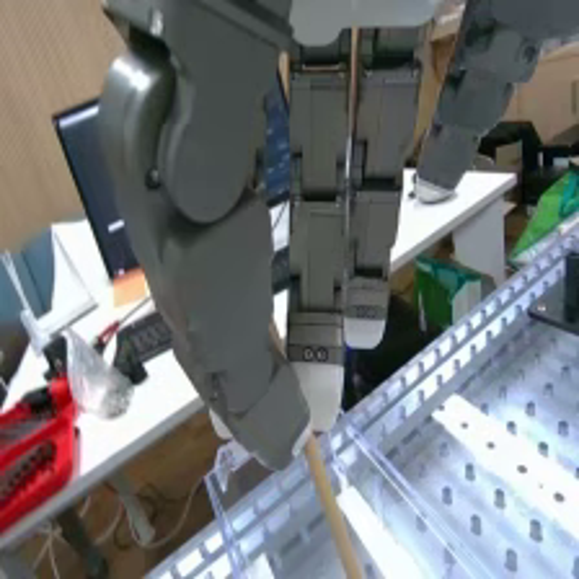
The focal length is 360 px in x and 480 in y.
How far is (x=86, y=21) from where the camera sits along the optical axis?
6.675ft

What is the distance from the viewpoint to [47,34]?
198.8cm

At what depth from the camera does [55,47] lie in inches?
79.27
